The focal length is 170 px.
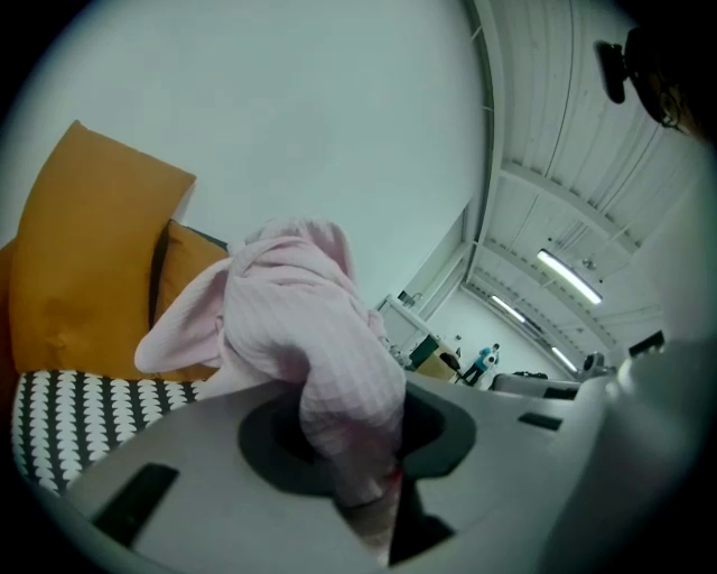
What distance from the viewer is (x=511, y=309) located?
141.52 inches

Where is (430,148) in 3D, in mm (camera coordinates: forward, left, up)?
(822, -452, 849)

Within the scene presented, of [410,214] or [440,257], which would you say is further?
[440,257]

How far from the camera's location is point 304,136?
437 mm

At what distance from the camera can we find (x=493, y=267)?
333.9cm

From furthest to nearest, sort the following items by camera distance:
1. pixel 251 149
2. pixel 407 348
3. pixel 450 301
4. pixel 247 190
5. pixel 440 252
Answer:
pixel 450 301, pixel 440 252, pixel 407 348, pixel 247 190, pixel 251 149

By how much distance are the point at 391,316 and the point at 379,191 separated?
1.09 m

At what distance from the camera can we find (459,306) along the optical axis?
15.850ft

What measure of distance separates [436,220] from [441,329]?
450.8 cm

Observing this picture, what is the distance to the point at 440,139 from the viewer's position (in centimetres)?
82.2

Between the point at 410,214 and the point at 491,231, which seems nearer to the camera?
the point at 410,214

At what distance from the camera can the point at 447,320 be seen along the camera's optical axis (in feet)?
16.12

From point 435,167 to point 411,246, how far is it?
619 mm

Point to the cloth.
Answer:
[300,320]

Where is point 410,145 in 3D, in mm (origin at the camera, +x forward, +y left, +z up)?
(723, -283, 751)

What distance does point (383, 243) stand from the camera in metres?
1.07

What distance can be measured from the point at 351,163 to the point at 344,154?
0.05 meters

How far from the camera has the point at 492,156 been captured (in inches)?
52.02
